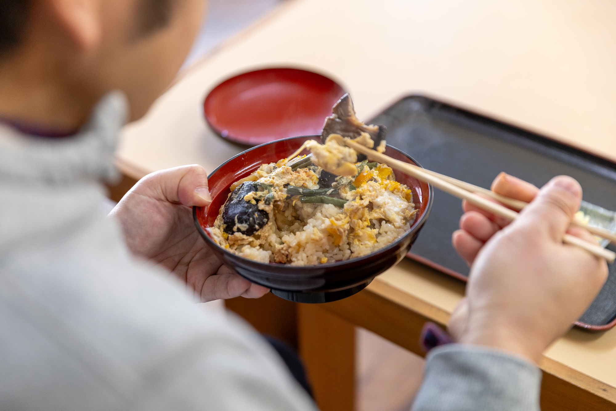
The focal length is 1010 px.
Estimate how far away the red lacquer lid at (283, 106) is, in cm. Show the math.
Edge pixels: (204, 116), (344, 91)
Actual size ≈ 12.5 cm
Size in the image = √((344 - 204)² + (116 - 91)²) = 142 px
Depth = focal length · actual size / size in the image = 1010 · 12.5 / 142 = 88.9 cm
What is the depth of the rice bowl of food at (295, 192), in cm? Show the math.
Edge pixels: (224, 261), (375, 125)
Actual size ≈ 12.6 cm
Size in the image = √((375 - 224)² + (261 - 125)²) = 203 px
Depth = focal length · actual size / size in the image = 1010 · 12.6 / 203 = 62.7 cm
